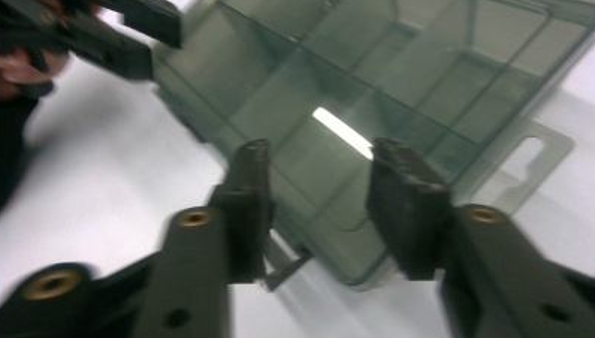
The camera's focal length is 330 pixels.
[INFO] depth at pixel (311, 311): 149 millimetres
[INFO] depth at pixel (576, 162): 133 millimetres
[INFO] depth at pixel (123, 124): 272 millimetres
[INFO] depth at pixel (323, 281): 153 millimetres
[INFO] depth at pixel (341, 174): 170 millimetres
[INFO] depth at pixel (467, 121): 157 millimetres
